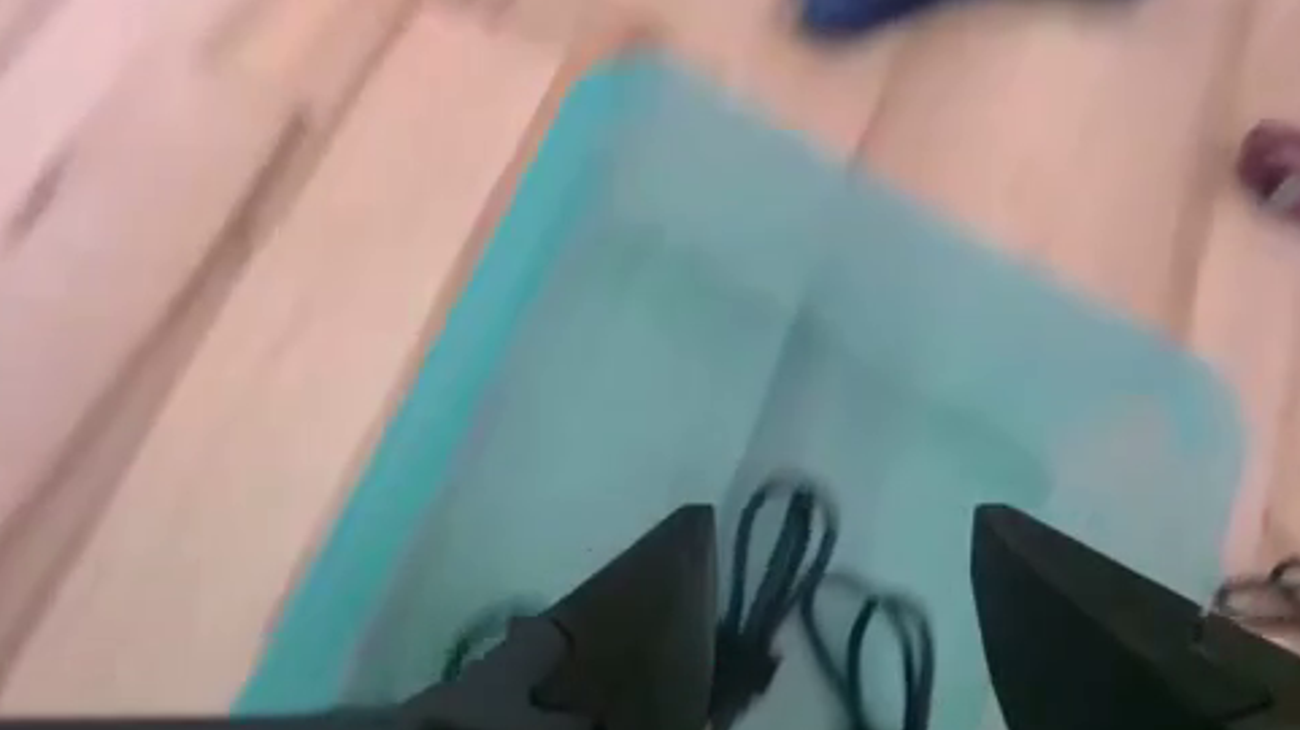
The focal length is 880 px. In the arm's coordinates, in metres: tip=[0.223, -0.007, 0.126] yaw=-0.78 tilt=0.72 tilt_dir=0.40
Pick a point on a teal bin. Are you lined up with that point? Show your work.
Teal bin: at (731, 323)
Spot straight below the gripper: (650, 617)
Gap right in the image ≈ 0.019 m
Gap up in the image ≈ 0.085 m
Image right, in the arm's axes = (cos(yaw), sin(yaw)) = (cos(-0.78), sin(-0.78)) = (0.711, -0.703)
Image up, in the arm's axes = (-sin(yaw), cos(yaw)) = (0.703, 0.711)
Move = gap right × image right + gap up × image up = 0.019 × (0.711, -0.703) + 0.085 × (0.703, 0.711) = (0.073, 0.047) m
Target = tip + move = (0.223, -0.007) + (0.073, 0.047) = (0.296, 0.040) m
Length of the move = √(0.073² + 0.047²) = 0.087 m
Lined up (within 0.02 m)? 0.087 ≥ 0.02, so no
